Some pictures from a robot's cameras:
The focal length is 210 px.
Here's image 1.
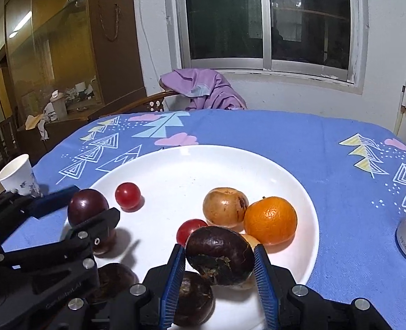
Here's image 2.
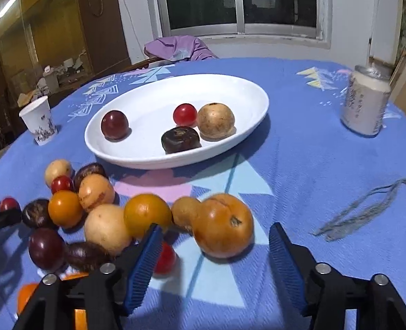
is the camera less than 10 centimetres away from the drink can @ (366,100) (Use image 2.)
no
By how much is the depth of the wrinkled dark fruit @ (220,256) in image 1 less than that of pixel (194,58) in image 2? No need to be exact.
89 centimetres
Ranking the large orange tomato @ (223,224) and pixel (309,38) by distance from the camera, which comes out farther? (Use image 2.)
pixel (309,38)
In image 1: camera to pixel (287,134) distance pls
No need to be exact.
~37 centimetres
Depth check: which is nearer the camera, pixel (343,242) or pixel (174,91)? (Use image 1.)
pixel (343,242)
